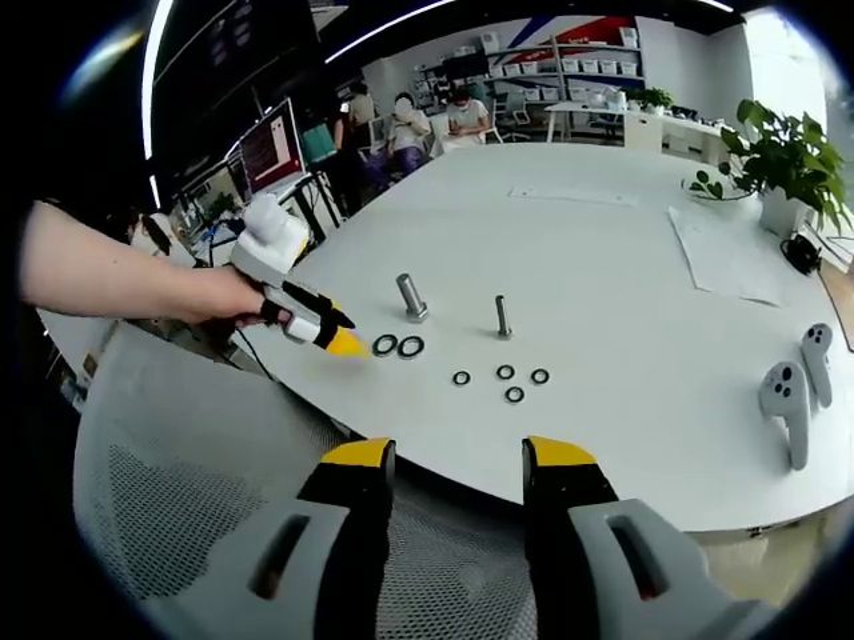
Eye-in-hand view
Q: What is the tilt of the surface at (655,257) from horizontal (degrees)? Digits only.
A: 0
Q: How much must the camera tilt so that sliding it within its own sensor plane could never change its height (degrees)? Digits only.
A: 48
